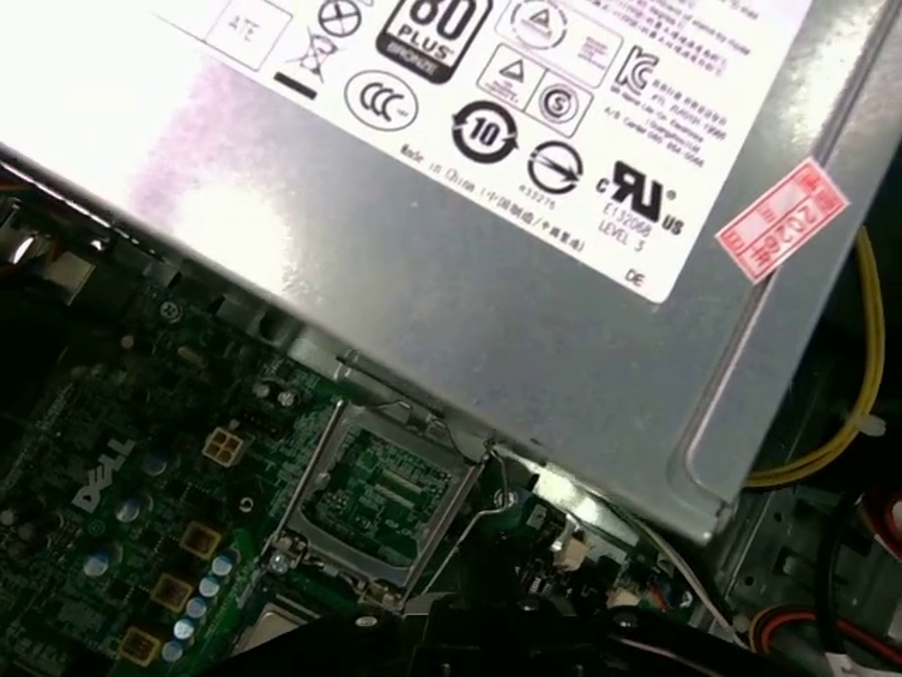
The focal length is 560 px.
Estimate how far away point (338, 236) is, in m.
0.06
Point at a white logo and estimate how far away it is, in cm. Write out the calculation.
Pixel: (89, 497)
Edges: (81, 508), (121, 443)
Span in the image = sqrt((121 - 81)^2 + (508 - 443)^2) = 76 px
Physical span ≈ 2.4 cm
Distance = focal length * physical span / span in the image = 560 * 2.4 / 76 = 17.7 cm
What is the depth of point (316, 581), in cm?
18.5
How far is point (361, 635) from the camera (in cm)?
9.2
